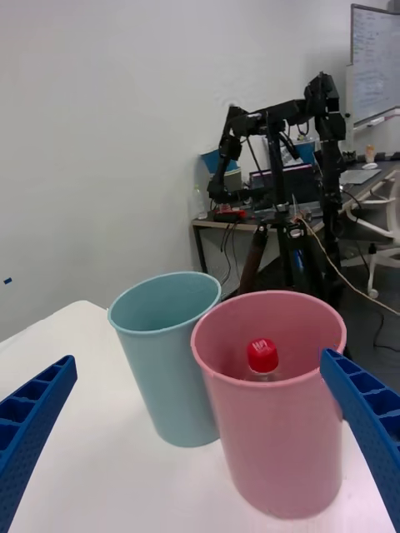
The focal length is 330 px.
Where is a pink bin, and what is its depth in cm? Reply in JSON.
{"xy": [275, 400], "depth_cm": 29.2}
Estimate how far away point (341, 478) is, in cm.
39.6
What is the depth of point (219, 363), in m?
0.43
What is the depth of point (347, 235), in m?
2.18
